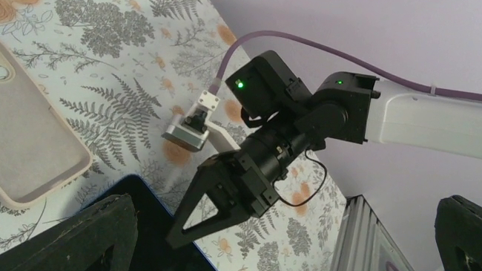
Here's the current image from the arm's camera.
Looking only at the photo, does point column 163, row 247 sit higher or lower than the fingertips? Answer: Lower.
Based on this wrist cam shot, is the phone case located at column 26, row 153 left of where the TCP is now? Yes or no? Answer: Yes.
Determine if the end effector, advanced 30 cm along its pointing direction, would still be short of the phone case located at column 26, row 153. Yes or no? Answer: No.
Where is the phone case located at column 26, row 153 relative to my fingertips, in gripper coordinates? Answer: Left by 22.4 cm, down by 9.0 cm, forward by 15.4 cm.
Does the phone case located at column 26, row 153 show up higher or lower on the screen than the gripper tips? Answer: Higher.
